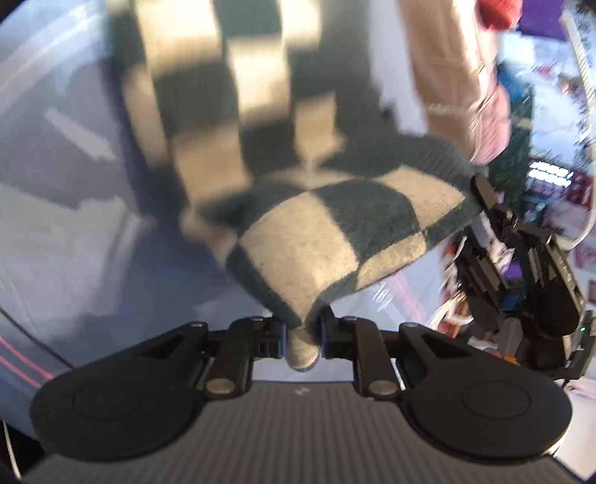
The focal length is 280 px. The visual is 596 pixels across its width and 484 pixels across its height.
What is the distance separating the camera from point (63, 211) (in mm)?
110

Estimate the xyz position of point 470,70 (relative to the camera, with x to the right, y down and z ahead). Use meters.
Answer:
(0.584, -0.589, 0.685)

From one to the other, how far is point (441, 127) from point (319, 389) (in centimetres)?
116.3

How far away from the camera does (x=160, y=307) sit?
0.170m

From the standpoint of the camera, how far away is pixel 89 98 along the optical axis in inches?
3.98

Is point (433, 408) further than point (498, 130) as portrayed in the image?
No

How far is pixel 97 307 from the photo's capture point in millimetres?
138

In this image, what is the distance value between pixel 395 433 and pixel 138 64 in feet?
0.616

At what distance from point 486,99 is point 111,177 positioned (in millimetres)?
1110

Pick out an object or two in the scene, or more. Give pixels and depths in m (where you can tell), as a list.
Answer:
- blue striped cloth [93, 231]: 0.128 m
- small knitted garment [324, 238]

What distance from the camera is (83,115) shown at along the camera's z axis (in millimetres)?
102

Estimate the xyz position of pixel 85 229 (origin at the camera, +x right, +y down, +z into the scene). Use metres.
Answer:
(-0.123, -0.007, 0.124)

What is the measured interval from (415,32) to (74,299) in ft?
3.644

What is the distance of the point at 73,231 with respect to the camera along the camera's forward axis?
0.118m

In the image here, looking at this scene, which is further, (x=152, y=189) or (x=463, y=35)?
(x=463, y=35)

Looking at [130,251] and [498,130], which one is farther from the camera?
[498,130]

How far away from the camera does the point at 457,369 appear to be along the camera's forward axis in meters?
0.061

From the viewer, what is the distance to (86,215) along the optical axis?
0.122 metres
